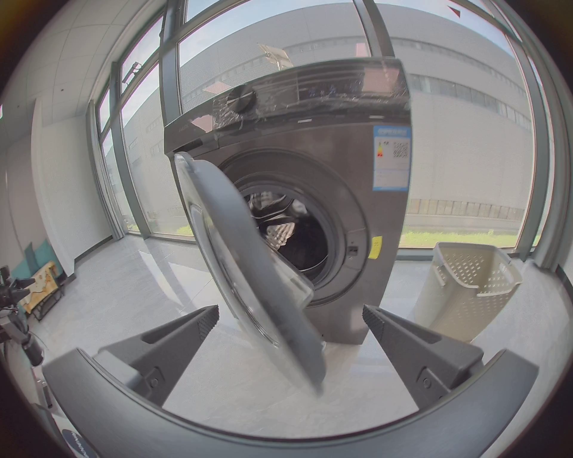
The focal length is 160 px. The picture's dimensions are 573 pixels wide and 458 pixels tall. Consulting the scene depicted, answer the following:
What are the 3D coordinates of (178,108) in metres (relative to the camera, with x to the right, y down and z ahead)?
(-0.881, -0.976, 0.888)

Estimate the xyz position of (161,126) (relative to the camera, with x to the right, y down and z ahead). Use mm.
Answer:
(-1178, -954, 1031)

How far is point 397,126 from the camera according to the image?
0.614 feet

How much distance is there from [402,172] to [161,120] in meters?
1.806

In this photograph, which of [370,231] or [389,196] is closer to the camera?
[389,196]

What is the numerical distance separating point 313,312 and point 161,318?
34.70 inches

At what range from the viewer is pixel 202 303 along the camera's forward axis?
0.786m

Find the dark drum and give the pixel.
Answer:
(292, 233)

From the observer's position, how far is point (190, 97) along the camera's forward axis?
864mm

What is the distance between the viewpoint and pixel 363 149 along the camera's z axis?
22.3 cm

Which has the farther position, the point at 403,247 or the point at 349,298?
the point at 403,247

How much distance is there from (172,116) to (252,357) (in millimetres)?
1636

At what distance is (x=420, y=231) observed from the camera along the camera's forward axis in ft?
2.640

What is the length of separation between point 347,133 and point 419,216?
89.9cm

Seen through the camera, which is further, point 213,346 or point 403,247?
point 403,247

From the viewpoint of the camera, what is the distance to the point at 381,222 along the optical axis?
26.8 centimetres

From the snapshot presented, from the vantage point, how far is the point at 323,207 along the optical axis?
301mm

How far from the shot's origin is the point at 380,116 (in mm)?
189
